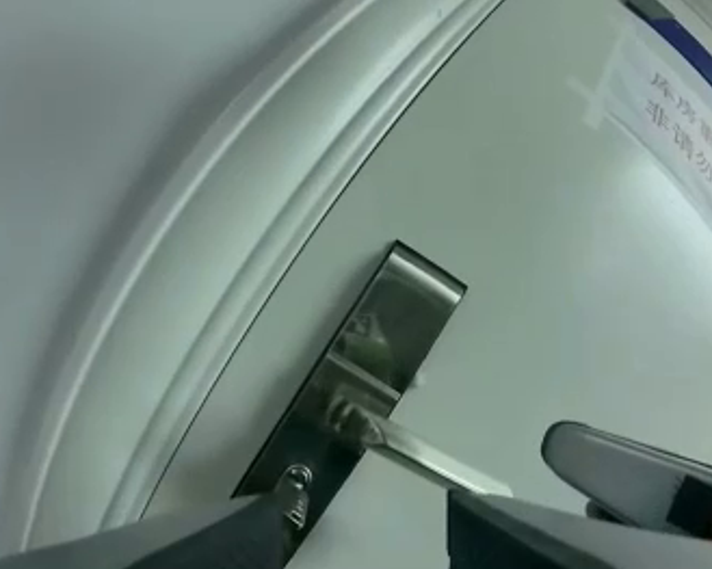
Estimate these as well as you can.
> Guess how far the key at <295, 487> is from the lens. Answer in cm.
21.5 centimetres
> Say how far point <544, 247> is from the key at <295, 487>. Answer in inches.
11.4 inches
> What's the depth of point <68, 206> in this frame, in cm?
25.6 centimetres
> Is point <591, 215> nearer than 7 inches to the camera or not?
no
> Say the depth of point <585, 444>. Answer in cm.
10.4 centimetres
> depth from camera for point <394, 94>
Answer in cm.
28.4 centimetres
